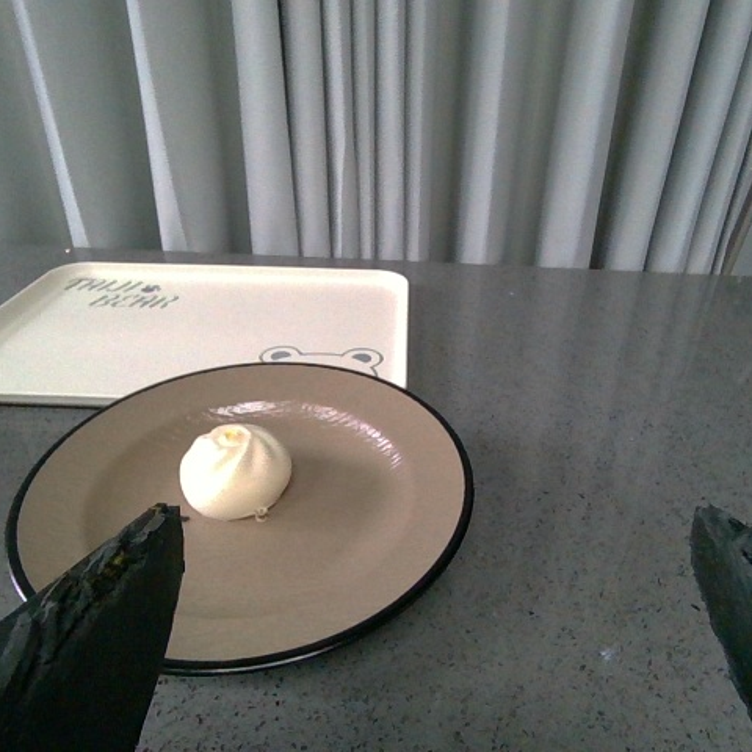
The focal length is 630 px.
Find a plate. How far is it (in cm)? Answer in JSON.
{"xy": [367, 524], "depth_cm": 31.3}
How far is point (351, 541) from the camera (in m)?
0.305
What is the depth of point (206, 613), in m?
0.266
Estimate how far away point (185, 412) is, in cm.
37.0
